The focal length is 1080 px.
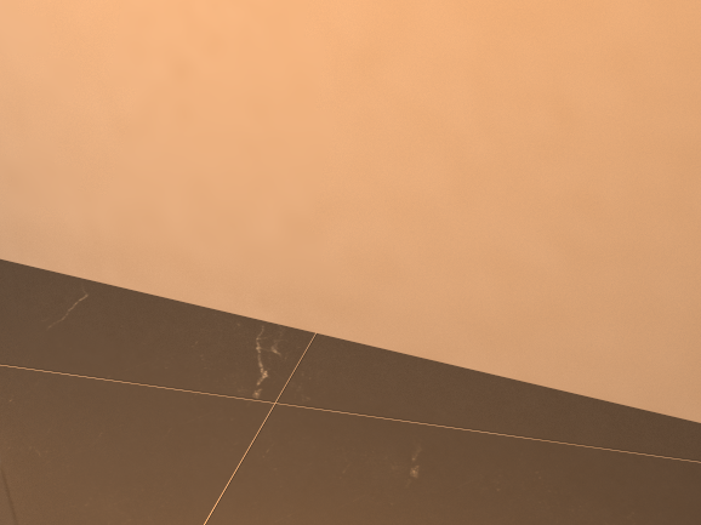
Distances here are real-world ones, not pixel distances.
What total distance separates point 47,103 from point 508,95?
1.43 m

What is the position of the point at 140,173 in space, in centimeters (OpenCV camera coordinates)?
(-61, -26, 307)

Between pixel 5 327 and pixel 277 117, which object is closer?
pixel 277 117

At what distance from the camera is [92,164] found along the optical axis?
10.3 ft

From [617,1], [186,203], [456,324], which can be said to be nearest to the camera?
[617,1]

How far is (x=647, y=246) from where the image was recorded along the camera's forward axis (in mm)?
2445

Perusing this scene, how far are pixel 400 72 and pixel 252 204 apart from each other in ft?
2.05

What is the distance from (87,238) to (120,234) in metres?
0.14

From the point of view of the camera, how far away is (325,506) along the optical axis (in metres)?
2.41

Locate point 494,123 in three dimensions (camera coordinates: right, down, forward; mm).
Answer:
(327, -319, 2476)

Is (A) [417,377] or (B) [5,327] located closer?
(A) [417,377]

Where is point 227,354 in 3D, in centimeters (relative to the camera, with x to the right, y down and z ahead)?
(-34, 25, 297)

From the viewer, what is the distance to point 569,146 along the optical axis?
7.93ft

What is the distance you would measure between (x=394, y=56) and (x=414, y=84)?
79 mm

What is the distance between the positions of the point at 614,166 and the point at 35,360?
65.3 inches

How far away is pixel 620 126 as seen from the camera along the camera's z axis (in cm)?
234

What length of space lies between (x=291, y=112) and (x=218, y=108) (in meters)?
0.23

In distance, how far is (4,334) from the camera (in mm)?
3133

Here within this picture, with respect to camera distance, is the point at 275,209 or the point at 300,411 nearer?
the point at 300,411

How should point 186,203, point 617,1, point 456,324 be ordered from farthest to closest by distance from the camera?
point 186,203, point 456,324, point 617,1

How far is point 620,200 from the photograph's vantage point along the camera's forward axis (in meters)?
2.42

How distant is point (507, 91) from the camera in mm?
2424

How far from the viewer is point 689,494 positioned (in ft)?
7.82
